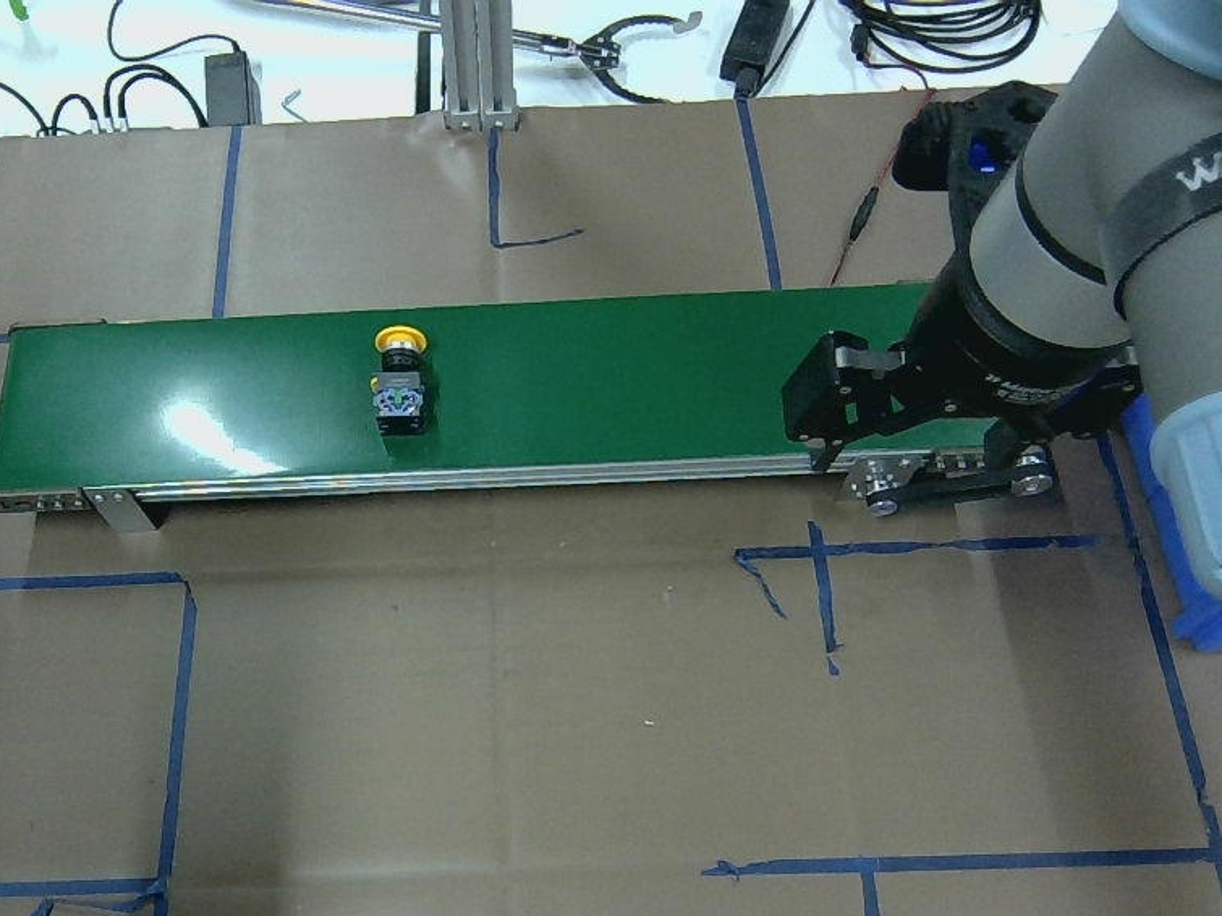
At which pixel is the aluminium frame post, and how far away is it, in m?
(478, 39), 0.978 m
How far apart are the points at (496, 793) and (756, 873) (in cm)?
18.8
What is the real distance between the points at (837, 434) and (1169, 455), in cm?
23.7
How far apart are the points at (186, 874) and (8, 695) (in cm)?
20.5
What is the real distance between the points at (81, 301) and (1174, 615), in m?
0.928
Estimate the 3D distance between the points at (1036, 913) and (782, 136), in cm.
70.1
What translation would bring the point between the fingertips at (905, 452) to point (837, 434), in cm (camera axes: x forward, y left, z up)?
-4.7, 5.1, 0.3
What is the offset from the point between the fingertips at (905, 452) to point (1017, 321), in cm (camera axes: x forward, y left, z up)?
-17.6, 2.5, 2.9
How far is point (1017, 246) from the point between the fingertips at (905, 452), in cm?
20.5
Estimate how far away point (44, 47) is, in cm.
127.1
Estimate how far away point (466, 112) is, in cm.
104.9
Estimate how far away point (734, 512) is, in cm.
89.6
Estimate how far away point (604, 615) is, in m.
0.861
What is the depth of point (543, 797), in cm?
80.4
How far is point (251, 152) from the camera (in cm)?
108.1
